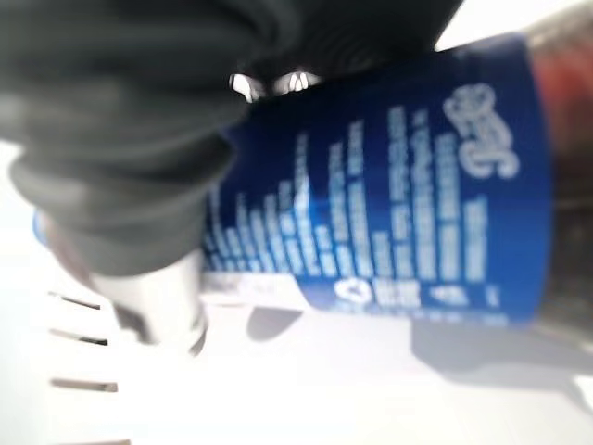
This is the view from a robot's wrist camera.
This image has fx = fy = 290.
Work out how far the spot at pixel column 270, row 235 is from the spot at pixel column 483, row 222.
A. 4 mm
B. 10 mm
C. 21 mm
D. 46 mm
D. 46 mm
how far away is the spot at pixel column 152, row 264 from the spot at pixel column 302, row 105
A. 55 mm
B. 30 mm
A. 55 mm
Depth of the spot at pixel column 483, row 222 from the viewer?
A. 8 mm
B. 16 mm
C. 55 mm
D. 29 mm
C. 55 mm
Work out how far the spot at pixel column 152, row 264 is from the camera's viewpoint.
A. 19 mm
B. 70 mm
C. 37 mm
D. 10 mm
B. 70 mm
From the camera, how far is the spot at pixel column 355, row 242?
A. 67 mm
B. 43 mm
A. 67 mm
